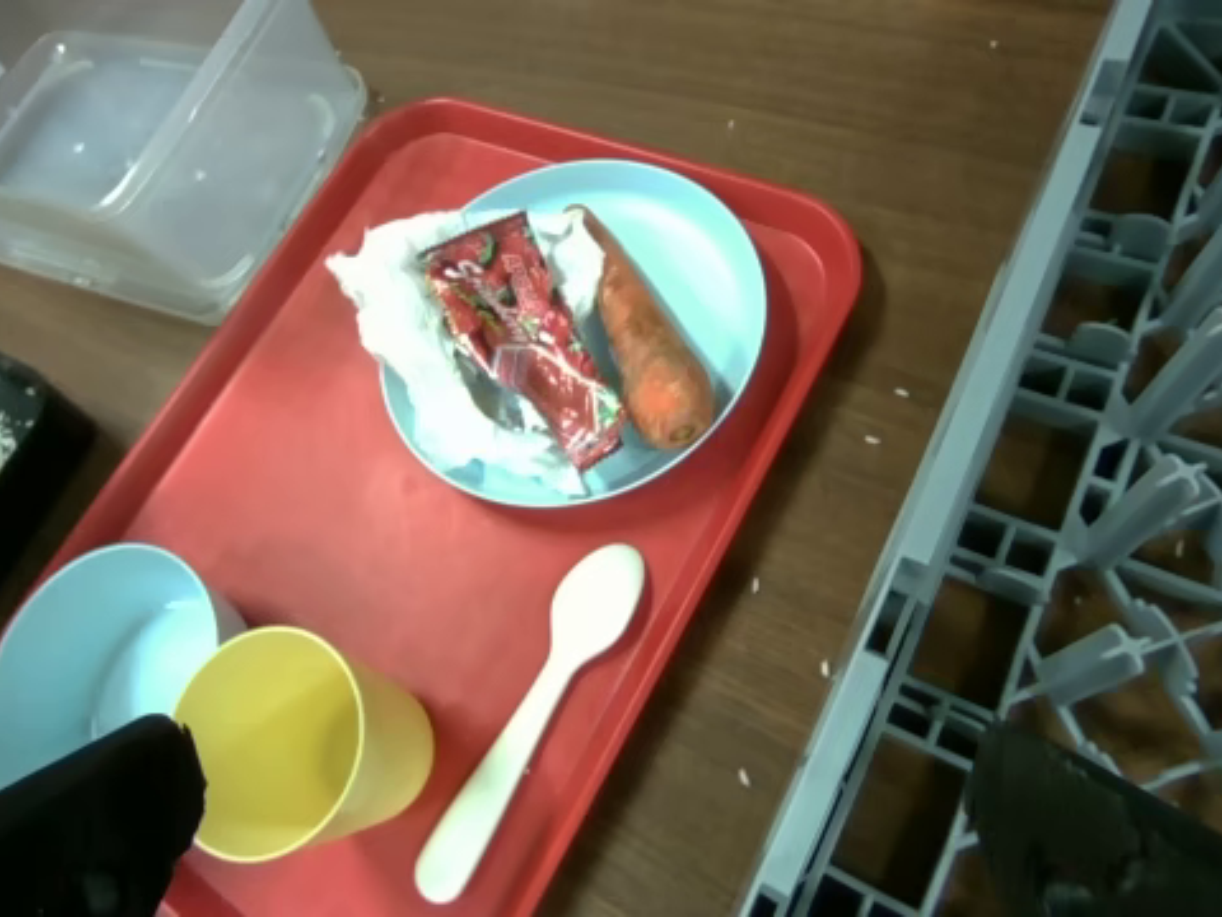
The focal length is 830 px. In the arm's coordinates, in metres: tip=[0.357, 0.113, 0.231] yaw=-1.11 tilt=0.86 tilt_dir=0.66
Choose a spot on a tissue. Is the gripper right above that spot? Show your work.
Tissue: pixel (380, 276)
Going straight down, the gripper lands at: (723, 796)
Offset right in the image ≈ -0.142 m
Offset up in the image ≈ 0.224 m
Image right, in the arm's axes = (cos(yaw), sin(yaw)) = (cos(-1.11), sin(-1.11)) = (0.445, -0.896)
Image up, in the arm's axes = (-sin(yaw), cos(yaw)) = (0.896, 0.445)
Move = offset right × image right + offset up × image up = -0.142 × (0.445, -0.896) + 0.224 × (0.896, 0.445) = (0.138, 0.227) m
New position = tip + move = (0.357, 0.113) + (0.138, 0.227) = (0.495, 0.340) m
Distance to move = √(0.138² + 0.227²) = 0.266 m
Lined up (within 0.02 m)? 0.266 ≥ 0.02, so no
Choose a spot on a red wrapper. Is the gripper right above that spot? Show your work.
Red wrapper: pixel (525, 332)
Going straight down, the gripper lands at: (723, 796)
Offset right in the image ≈ -0.075 m
Offset up in the image ≈ 0.195 m
Image right, in the arm's axes = (cos(yaw), sin(yaw)) = (cos(-1.11), sin(-1.11)) = (0.445, -0.896)
Image up, in the arm's axes = (-sin(yaw), cos(yaw)) = (0.896, 0.445)
Move = offset right × image right + offset up × image up = -0.075 × (0.445, -0.896) + 0.195 × (0.896, 0.445) = (0.141, 0.154) m
New position = tip + move = (0.357, 0.113) + (0.141, 0.154) = (0.498, 0.267) m
Distance to move = √(0.141² + 0.154²) = 0.209 m
Lined up (within 0.02 m)? 0.209 ≥ 0.02, so no
